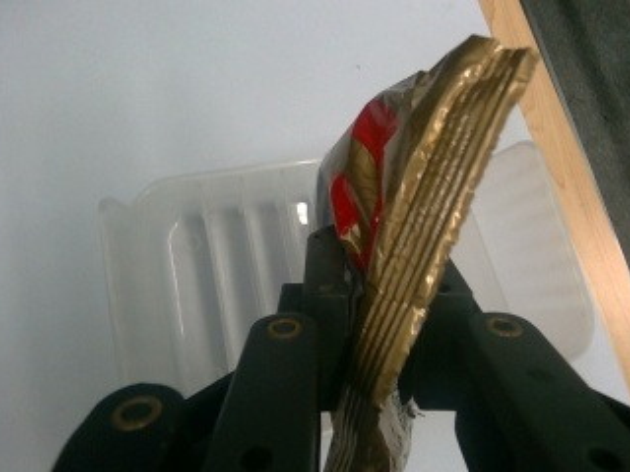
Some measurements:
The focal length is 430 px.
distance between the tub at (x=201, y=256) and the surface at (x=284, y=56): 169 mm
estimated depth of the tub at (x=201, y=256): 289 mm
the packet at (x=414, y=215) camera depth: 73 mm
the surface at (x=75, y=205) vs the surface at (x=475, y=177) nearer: the surface at (x=475, y=177)
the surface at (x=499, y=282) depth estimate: 282 mm
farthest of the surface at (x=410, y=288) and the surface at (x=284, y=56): the surface at (x=284, y=56)
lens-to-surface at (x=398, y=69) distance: 347 mm
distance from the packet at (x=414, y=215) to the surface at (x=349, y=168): 23 mm
